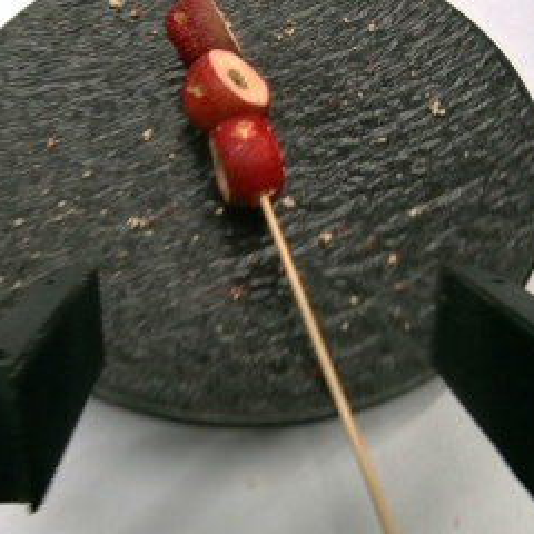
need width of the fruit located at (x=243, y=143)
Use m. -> 0.022
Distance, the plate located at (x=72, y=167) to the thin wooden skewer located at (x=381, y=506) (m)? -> 0.144
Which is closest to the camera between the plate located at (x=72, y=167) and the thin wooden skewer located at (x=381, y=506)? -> thin wooden skewer
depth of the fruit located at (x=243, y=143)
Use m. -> 0.153
